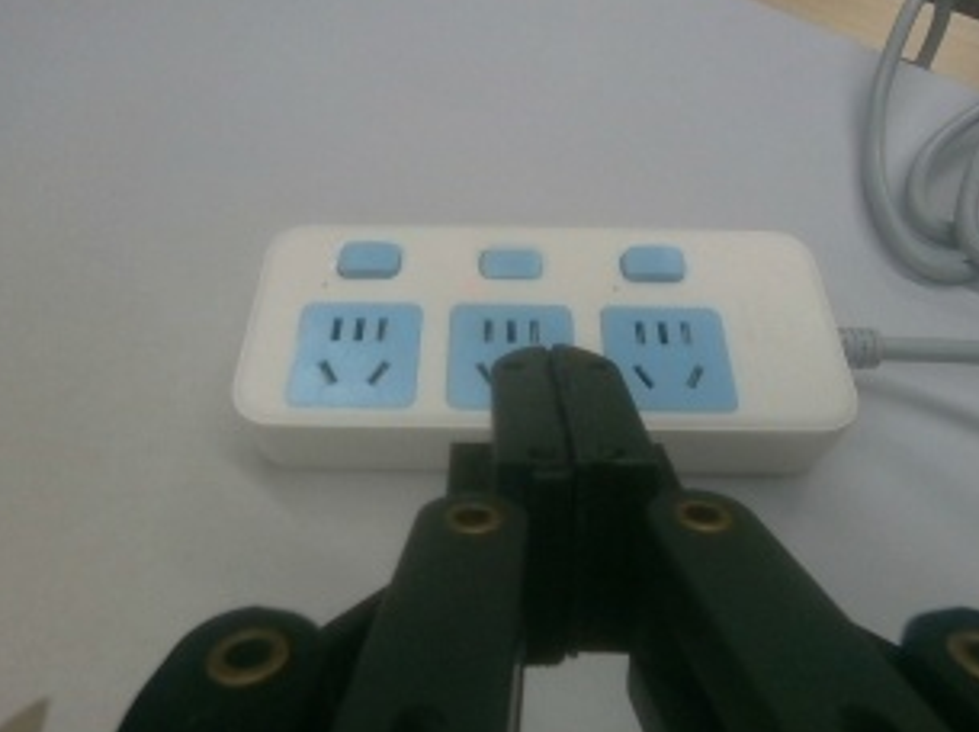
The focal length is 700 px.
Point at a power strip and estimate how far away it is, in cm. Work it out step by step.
Position in the image: (389, 313)
Edge pixels: (246, 345), (843, 353)
Size in the image = sqrt((843 - 246)^2 + (353 - 345)^2) = 597 px
True size ≈ 16.4 cm
Depth = focal length * true size / size in the image = 700 * 16.4 / 597 = 19.2 cm
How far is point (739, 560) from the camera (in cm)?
6.5
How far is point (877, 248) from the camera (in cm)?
25.3
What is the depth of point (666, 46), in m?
0.320
